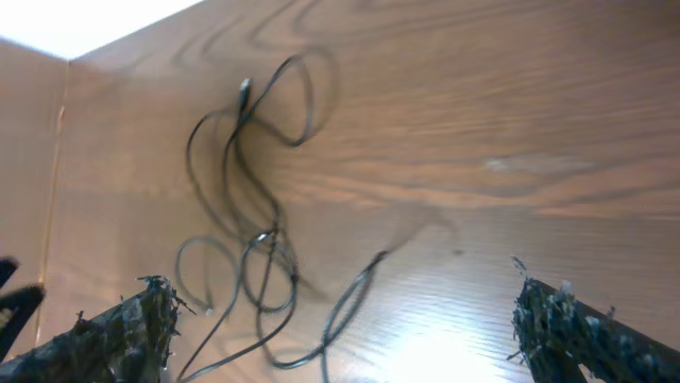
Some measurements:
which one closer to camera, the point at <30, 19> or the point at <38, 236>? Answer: The point at <30, 19>.
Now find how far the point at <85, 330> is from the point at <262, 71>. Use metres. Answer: 0.488 metres.
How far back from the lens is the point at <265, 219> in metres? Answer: 0.481 metres.
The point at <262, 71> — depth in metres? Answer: 0.508 metres.
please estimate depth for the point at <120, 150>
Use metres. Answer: 0.725 metres.
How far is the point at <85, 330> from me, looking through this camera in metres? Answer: 0.067 metres.
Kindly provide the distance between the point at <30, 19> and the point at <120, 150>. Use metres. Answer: 0.344 metres.
